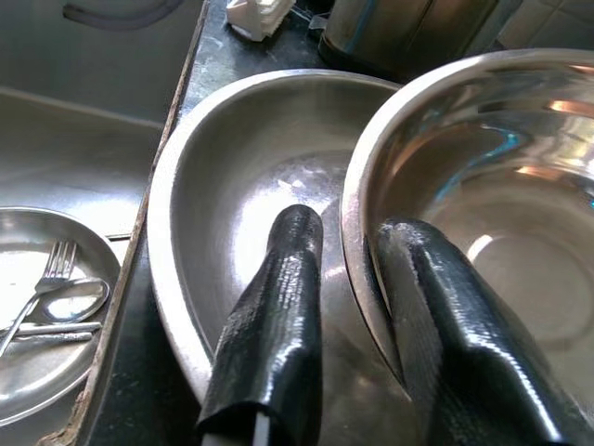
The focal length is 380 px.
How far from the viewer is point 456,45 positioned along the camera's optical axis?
24.5cm

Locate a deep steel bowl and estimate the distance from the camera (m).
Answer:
(492, 196), 0.149 m

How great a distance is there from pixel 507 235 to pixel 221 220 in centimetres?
11.1

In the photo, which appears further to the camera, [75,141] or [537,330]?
[75,141]

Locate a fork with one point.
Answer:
(42, 283)

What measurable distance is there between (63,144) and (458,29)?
438 millimetres

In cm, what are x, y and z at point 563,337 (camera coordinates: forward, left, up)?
(12.5, -9.0, -4.0)

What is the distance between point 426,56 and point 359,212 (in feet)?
0.655

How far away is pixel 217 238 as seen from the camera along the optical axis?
0.412 ft

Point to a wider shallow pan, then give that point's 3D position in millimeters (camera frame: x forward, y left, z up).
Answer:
(241, 196), at (145, 22, 9)

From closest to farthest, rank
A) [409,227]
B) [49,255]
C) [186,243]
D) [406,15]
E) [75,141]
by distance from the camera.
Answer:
[409,227], [186,243], [406,15], [49,255], [75,141]

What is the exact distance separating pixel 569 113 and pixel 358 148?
9.3 cm

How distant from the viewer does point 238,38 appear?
0.242 meters

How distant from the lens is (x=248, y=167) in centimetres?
15.1

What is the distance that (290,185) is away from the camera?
16.1 centimetres

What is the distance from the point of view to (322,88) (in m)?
0.175

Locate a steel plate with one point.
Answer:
(45, 360)

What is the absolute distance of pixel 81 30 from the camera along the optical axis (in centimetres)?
40.8

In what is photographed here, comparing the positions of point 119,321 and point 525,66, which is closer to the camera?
point 119,321

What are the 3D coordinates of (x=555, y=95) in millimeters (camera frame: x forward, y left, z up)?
(137, -96, 46)

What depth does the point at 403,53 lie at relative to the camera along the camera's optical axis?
250 millimetres
